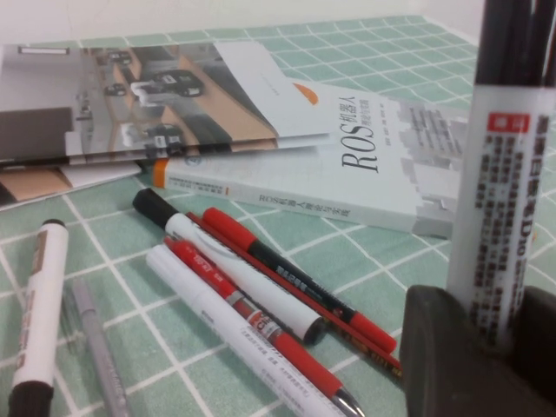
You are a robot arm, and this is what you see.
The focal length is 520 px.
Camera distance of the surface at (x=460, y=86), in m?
Around 0.614 m

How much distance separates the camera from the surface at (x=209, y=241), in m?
Around 0.304 m

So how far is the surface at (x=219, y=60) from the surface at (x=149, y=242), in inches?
Around 9.6 in

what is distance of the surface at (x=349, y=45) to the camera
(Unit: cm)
Around 66.4 cm

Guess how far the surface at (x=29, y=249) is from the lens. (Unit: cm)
Around 29.4 cm

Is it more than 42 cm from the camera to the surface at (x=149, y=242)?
No

